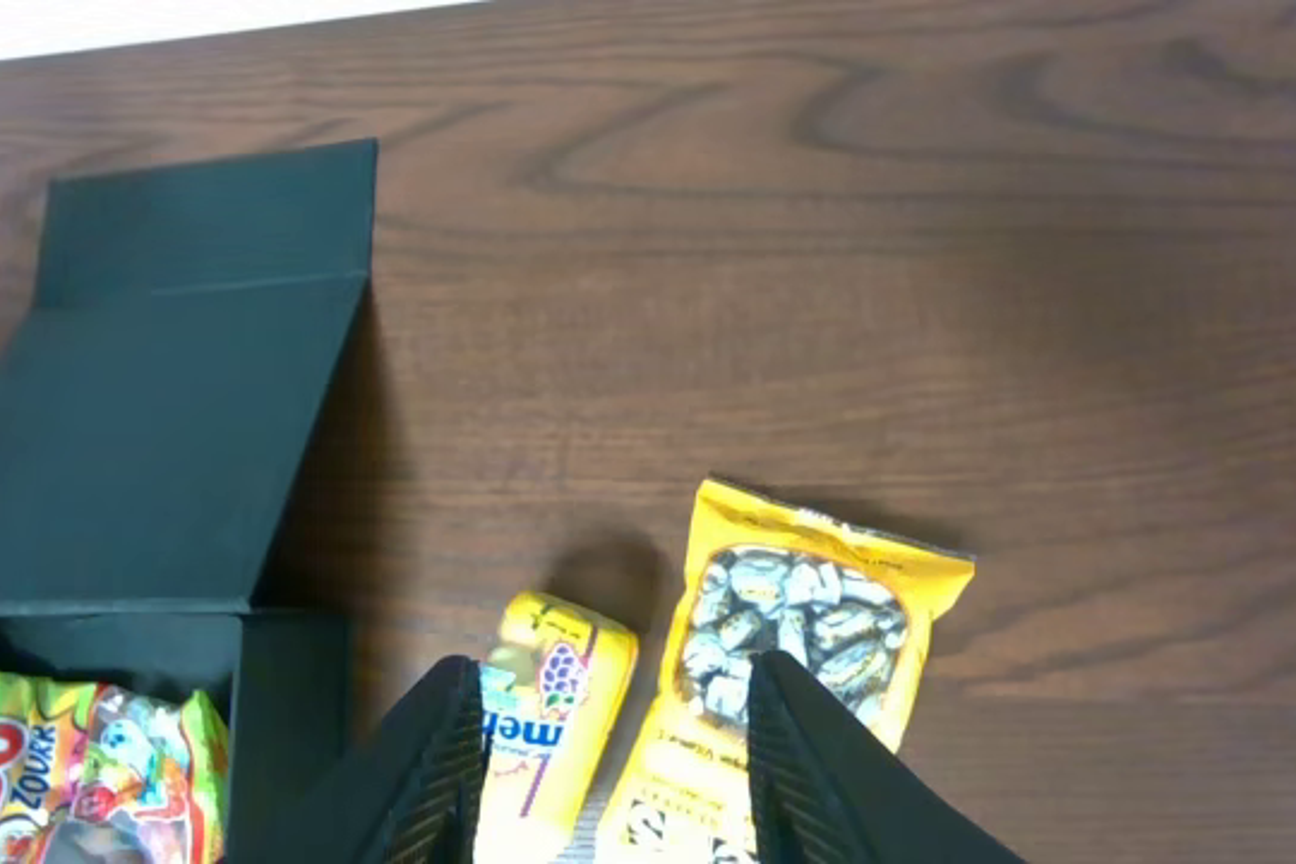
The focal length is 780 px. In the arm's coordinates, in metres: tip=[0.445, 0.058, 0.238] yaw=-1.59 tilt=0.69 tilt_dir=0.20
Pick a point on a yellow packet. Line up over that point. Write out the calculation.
Yellow packet: at (822, 589)
Going straight down, the gripper lands at: (705, 651)
Offset right in the image ≈ 0.046 m
Offset up in the image ≈ 0.025 m
Image right, in the arm's axes = (cos(yaw), sin(yaw)) = (cos(-1.59), sin(-1.59)) = (-0.019, -1.000)
Image up, in the arm's axes = (-sin(yaw), cos(yaw)) = (1.000, -0.019)
Move = offset right × image right + offset up × image up = 0.046 × (-0.019, -1.000) + 0.025 × (1.000, -0.019) = (0.024, -0.046) m
New position = tip + move = (0.445, 0.058) + (0.024, -0.046) = (0.469, 0.012) m
Distance to move = √(0.024² + (-0.046)²) = 0.052 m
Lined up before the move (within 0.02 m)? 0.052 ≥ 0.02, so no
